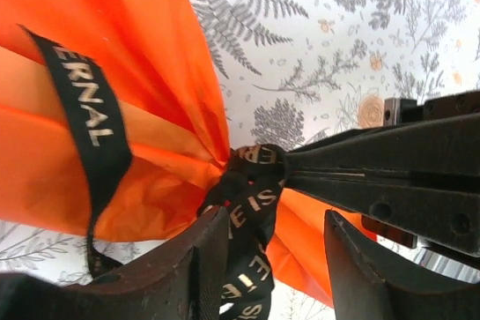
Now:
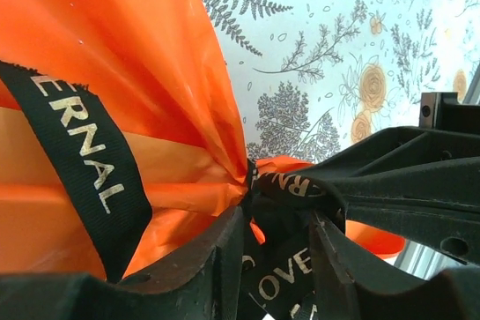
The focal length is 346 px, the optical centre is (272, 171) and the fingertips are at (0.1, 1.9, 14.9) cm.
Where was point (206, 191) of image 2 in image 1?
[187, 162]
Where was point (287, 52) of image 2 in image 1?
[285, 75]
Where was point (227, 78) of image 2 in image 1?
[215, 77]
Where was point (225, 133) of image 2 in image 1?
[211, 121]
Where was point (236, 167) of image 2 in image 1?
[219, 151]
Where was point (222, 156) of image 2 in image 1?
[205, 139]
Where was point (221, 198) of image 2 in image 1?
[201, 173]
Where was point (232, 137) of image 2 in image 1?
[216, 125]
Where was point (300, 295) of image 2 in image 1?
[245, 243]
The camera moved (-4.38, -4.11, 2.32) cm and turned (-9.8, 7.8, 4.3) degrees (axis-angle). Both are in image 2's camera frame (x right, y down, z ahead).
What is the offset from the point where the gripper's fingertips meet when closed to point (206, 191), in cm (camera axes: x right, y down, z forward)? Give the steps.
Same point in image 1: (187, 162)
Lens distortion: small
Corrected for the turn = (187, 162) rotated by (9.8, -7.8, -4.3) degrees = (130, 109)
Shift in y = 109 - 191 = -82 px
Pixels from centre = 109 - 171 = -62 px
Depth = (focal length * move down - pixels from centre * move ahead) / shift = (346 * (-4.11) - (-62) * 2.32) / (-82) = (-1422.06 - (-143.84)) / (-82) = -1278.22 / (-82) = 15.6 cm
Right of the camera = (x - centre x) * depth / focal length = (206 - 272) * 15.6 / 346 = -3.0 cm
Down from the camera = (y - centre y) * depth / focal length = (191 - 171) * 15.6 / 346 = 0.9 cm
From the fingertips = (right, down, depth) - fingertips = (-3.0, 0.9, 15.6) - (0.1, 1.9, 14.9) = (-3.1, -1.0, 0.7) cm
Would the fingertips close on that exact spot? maybe
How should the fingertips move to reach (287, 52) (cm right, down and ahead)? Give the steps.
Same point in image 1: (285, 75)
Lens distortion: small
Corrected for the turn = (285, 75) rotated by (9.8, -7.8, -4.3) degrees = (227, 8)
Shift in x = 227 - 287 = -60 px
Pixels from centre = 227 - 272 = -45 px
Depth = (focal length * move right - pixels from centre * move ahead) / shift = (346 * (-4.38) - (-45) * 2.32) / (-60) = (-1515.48 - (-104.4)) / (-60) = -1411.08 / (-60) = 23.5 cm
Right of the camera = (x - centre x) * depth / focal length = (287 - 272) * 23.5 / 346 = 1.0 cm
Down from the camera = (y - centre y) * depth / focal length = (52 - 171) * 23.5 / 346 = -8.1 cm
From the fingertips = (right, down, depth) - fingertips = (1.0, -8.1, 23.5) - (0.1, 1.9, 14.9) = (0.9, -10.0, 8.6) cm
Would the fingertips close on that exact spot? no
